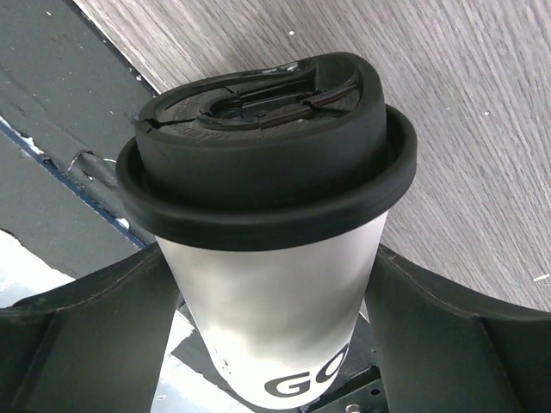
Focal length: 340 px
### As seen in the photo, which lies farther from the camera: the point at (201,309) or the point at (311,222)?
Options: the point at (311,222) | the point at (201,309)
the point at (201,309)

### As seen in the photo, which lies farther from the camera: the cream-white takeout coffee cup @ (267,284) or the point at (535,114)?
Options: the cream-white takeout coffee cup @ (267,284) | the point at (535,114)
the point at (535,114)

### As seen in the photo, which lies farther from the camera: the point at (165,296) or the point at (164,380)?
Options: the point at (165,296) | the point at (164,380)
the point at (164,380)

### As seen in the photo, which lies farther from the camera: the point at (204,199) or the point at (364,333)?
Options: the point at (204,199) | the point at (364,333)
the point at (364,333)

